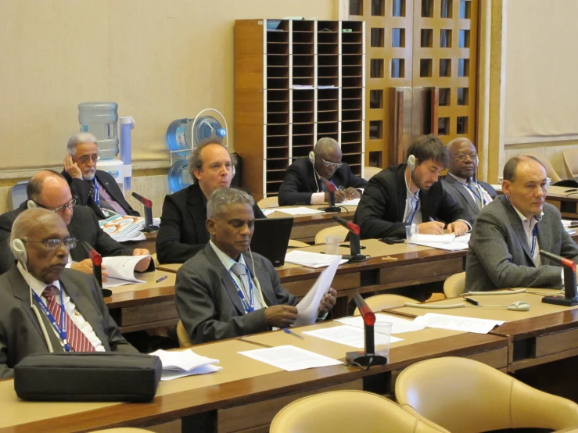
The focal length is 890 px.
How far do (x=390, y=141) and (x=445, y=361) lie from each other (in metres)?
7.46

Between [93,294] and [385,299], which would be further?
[385,299]

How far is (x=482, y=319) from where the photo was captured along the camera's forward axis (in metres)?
3.54

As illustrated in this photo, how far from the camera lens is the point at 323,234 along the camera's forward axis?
5633 millimetres

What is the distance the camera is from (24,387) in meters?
2.50

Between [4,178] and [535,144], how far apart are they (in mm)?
7151

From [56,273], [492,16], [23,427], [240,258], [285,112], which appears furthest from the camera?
[492,16]

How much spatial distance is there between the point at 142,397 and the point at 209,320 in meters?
0.88

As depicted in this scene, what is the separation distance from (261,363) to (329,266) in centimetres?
50

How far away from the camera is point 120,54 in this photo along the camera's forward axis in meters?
8.00

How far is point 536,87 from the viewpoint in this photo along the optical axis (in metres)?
11.7

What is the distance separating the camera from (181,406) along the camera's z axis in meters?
2.46

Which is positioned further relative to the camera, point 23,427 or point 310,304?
point 310,304

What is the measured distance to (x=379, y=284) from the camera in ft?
15.5

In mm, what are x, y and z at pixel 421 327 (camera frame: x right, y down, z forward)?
(511, 425, 3438)

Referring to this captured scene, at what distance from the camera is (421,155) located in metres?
5.57

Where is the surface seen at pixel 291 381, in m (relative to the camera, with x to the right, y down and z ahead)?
(0.01, 0.50, 2.71)

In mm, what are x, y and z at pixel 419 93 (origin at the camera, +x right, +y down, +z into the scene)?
(1516, -1430, 10383)

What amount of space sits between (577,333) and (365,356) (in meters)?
1.13

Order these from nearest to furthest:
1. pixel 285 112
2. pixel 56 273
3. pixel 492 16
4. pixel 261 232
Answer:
pixel 56 273
pixel 261 232
pixel 285 112
pixel 492 16

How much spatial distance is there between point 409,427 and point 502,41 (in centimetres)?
923

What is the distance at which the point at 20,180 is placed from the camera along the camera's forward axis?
24.4 ft

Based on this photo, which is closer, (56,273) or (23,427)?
(23,427)
